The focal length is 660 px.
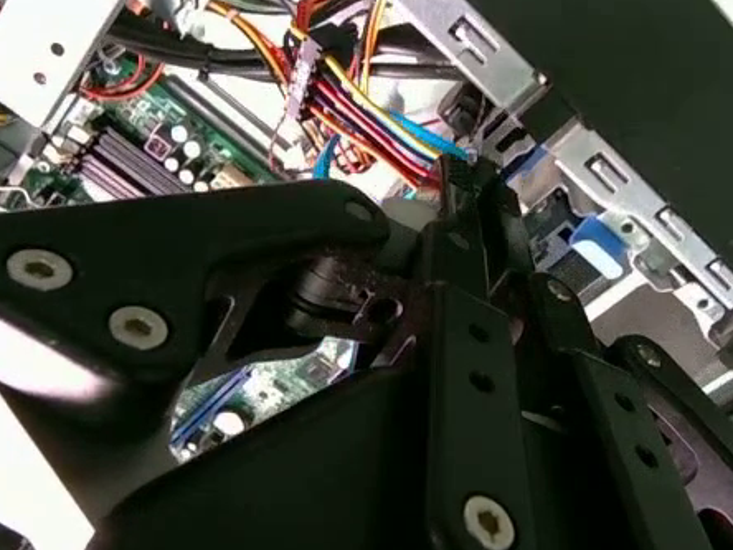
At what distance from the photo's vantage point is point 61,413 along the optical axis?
0.236ft

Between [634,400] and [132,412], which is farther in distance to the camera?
[634,400]

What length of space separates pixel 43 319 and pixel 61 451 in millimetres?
14

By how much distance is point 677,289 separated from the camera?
183 millimetres

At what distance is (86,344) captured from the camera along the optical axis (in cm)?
6.9

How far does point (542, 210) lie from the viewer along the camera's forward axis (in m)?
0.20

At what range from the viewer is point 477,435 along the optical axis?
0.244 ft

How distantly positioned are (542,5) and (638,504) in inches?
4.09

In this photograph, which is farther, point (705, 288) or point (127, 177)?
point (127, 177)

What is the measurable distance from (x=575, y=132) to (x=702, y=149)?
1.17 inches

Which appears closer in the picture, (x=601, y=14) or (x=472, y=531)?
(x=472, y=531)

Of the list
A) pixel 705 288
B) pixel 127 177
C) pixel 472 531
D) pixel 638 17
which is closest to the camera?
pixel 472 531

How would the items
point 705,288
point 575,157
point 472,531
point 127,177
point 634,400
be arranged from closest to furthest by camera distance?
1. point 472,531
2. point 634,400
3. point 575,157
4. point 705,288
5. point 127,177

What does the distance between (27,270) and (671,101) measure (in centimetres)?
13.1

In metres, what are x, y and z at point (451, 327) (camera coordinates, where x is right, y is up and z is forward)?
(0.012, -0.007, 0.091)

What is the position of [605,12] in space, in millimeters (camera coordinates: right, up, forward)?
(51, 56, 133)

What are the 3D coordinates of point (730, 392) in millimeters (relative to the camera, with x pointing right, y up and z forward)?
(109, -35, 188)

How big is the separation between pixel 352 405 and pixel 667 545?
3.9 cm

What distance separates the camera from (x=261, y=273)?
0.10m

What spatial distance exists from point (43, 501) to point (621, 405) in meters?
0.07

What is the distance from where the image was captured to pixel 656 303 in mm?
263

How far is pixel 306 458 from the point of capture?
0.237ft

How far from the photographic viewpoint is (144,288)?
7.8 cm
